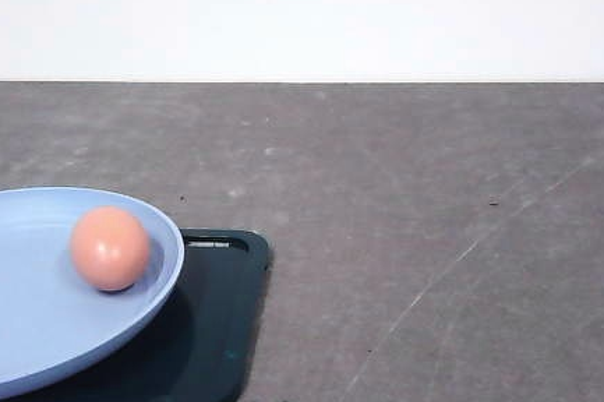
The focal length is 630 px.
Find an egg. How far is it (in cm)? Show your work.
Location: (108, 240)
Edges: (109, 207), (109, 291)
Size in the image = 291 - 207 = 84 px
Physical size ≈ 4.8 cm
Distance = focal length * physical size / size in the image = 630 * 4.8 / 84 = 36.0 cm
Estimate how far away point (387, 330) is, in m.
0.34
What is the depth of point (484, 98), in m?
0.65
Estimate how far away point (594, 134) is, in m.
0.56
